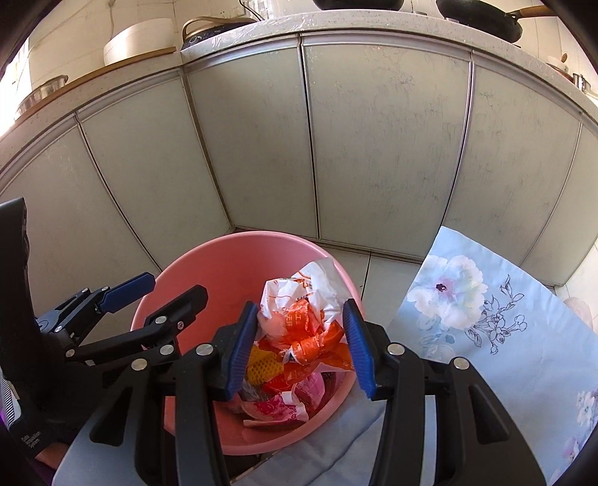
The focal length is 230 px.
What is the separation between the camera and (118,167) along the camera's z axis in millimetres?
415

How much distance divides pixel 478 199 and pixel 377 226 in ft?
1.11

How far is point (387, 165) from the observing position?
21.54 inches

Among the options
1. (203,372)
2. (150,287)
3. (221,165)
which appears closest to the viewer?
(203,372)

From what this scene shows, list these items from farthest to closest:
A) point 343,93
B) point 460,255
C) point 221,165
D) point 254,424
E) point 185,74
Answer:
point 221,165 > point 185,74 > point 343,93 > point 254,424 > point 460,255

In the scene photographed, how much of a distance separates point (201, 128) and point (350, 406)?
2.629 ft

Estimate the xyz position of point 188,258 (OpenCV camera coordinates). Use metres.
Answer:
(-0.130, 0.014, 0.246)

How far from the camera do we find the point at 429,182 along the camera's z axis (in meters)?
0.53

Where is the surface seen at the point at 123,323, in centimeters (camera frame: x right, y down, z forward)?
(-48.9, 21.3, 47.4)

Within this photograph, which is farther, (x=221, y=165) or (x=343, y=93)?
(x=221, y=165)

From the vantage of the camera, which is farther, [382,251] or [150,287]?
[382,251]

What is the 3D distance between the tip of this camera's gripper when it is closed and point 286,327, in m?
0.02

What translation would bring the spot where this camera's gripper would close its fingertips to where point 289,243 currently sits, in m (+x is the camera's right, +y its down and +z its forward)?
(-0.012, -0.039, 0.119)

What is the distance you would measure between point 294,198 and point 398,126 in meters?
0.40

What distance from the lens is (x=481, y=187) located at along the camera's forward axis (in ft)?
1.53

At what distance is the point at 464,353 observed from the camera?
0.455ft

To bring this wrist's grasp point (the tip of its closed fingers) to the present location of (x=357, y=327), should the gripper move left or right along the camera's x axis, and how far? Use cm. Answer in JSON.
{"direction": "right", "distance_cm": 2.4}

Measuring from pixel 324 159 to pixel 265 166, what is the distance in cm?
19.1

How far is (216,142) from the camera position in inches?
26.38

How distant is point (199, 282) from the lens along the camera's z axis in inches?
10.37

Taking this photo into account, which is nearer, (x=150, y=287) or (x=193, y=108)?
(x=150, y=287)

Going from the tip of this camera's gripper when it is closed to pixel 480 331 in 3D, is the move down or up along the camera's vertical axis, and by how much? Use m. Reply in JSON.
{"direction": "down", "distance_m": 0.039}

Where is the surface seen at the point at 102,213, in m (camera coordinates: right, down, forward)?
(-0.477, -0.079, 0.401)

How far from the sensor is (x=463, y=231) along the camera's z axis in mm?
584

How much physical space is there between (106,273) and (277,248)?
0.50m

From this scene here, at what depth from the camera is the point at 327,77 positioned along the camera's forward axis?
0.43 metres

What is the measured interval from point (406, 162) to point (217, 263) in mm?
508
